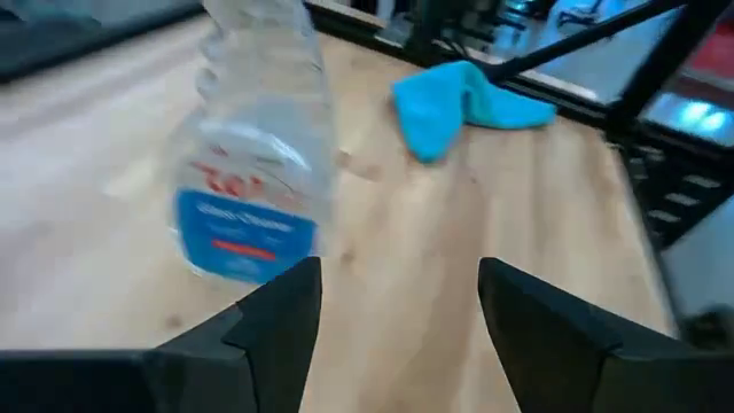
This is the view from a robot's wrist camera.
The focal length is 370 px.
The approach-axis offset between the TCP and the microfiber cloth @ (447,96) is 42cm.
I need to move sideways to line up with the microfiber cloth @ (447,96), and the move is 9cm to the right.
